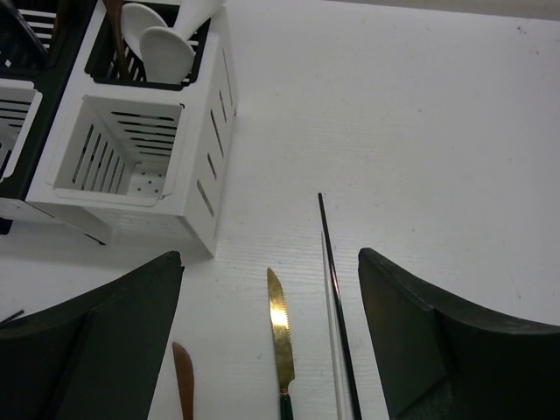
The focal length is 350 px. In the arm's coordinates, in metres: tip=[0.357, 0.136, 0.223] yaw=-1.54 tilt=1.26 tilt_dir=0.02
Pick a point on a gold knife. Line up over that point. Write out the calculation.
Gold knife: at (280, 336)
Where the gripper would land: (269, 310)
Gap right in the image ≈ 0.010 m
Gap up in the image ≈ -0.024 m
Image right, in the arm's axes = (cos(yaw), sin(yaw)) = (cos(-1.54), sin(-1.54)) = (0.031, -1.000)
Image up, in the arm's axes = (-sin(yaw), cos(yaw)) = (1.000, 0.031)
Move = gap right * image right + gap up * image up = 0.010 * (0.031, -1.000) + (-0.024) * (1.000, 0.031) = (-0.024, -0.011) m
Goal = tip + move = (0.357, 0.136) + (-0.024, -0.011) = (0.333, 0.125) m
Distance to move = sqrt((-0.024)^2 + (-0.011)^2) = 0.026 m
Lined up to begin with (within 0.02 m)? 0.026 >= 0.02, so no
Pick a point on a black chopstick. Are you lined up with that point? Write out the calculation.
Black chopstick: at (334, 280)
Where the gripper would land: (269, 310)
Gap right in the image ≈ 0.065 m
Gap up in the image ≈ 0.028 m
Image right, in the arm's axes = (cos(yaw), sin(yaw)) = (cos(-1.54), sin(-1.54)) = (0.031, -1.000)
Image up, in the arm's axes = (-sin(yaw), cos(yaw)) = (1.000, 0.031)
Move = gap right * image right + gap up * image up = 0.065 * (0.031, -1.000) + 0.028 * (1.000, 0.031) = (0.030, -0.064) m
Goal = tip + move = (0.357, 0.136) + (0.030, -0.064) = (0.387, 0.072) m
Distance to move = sqrt(0.030^2 + (-0.064)^2) = 0.071 m
Lined up (within 0.02 m)? 0.071 >= 0.02, so no
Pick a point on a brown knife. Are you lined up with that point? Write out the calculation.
Brown knife: at (182, 377)
Where the gripper would land: (269, 310)
Gap right in the image ≈ -0.078 m
Gap up in the image ≈ -0.059 m
Image right, in the arm's axes = (cos(yaw), sin(yaw)) = (cos(-1.54), sin(-1.54)) = (0.031, -1.000)
Image up, in the arm's axes = (-sin(yaw), cos(yaw)) = (1.000, 0.031)
Move = gap right * image right + gap up * image up = -0.078 * (0.031, -1.000) + (-0.059) * (1.000, 0.031) = (-0.061, 0.076) m
Goal = tip + move = (0.357, 0.136) + (-0.061, 0.076) = (0.296, 0.212) m
Distance to move = sqrt((-0.061)^2 + 0.076^2) = 0.097 m
Lined up (within 0.02 m)? 0.097 >= 0.02, so no
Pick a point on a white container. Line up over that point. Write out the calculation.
White container: at (123, 149)
Where the gripper would land: (269, 310)
Gap right in the image ≈ -0.136 m
Gap up in the image ≈ 0.137 m
Image right, in the arm's axes = (cos(yaw), sin(yaw)) = (cos(-1.54), sin(-1.54)) = (0.031, -1.000)
Image up, in the arm's axes = (-sin(yaw), cos(yaw)) = (1.000, 0.031)
Move = gap right * image right + gap up * image up = -0.136 * (0.031, -1.000) + 0.137 * (1.000, 0.031) = (0.133, 0.140) m
Goal = tip + move = (0.357, 0.136) + (0.133, 0.140) = (0.490, 0.276) m
Distance to move = sqrt(0.133^2 + 0.140^2) = 0.193 m
Lined up to begin with (within 0.02 m)? 0.193 >= 0.02, so no
